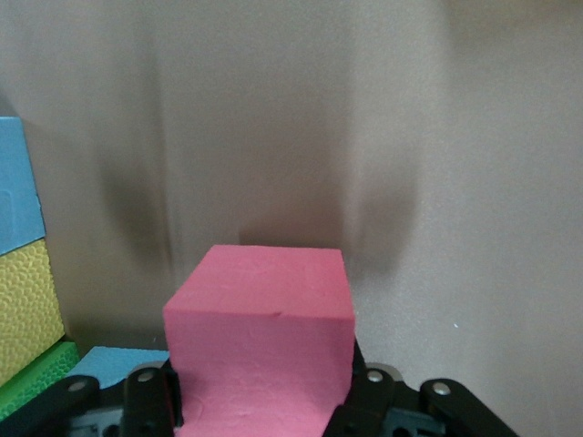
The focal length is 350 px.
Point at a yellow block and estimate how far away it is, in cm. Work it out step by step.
Location: (31, 323)
Opposite edges: (31, 243), (31, 361)
Size in the image = 361 - 243 = 118 px
Real size: about 6.2 cm
Depth = focal length * real size / size in the image = 350 * 6.2 / 118 = 18.4 cm
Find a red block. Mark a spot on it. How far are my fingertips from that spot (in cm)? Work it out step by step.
Where the fingertips would meet: pixel (272, 355), depth: about 16.4 cm
Red block: pixel (260, 320), depth: about 10.7 cm
Ahead = object depth - fingertip depth = 10.7 - 16.4 = -5.7 cm
Right of the fingertips: about 0.0 cm
Down from the fingertips: about -3.2 cm
Straight-line distance = sqrt(ahead^2 + right^2 + down^2) = sqrt((-5.7)^2 + 0.0^2 + (-3.2)^2) = 6.5 cm
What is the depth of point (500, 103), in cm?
13.9
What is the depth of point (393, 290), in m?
0.17
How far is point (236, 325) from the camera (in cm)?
10.8
